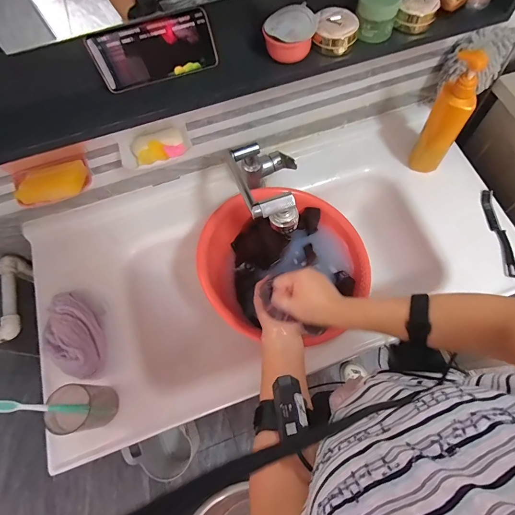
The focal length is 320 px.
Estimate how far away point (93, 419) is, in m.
0.530
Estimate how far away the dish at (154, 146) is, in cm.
60.6
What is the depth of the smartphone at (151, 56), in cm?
46.7
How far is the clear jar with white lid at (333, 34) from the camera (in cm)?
51.4
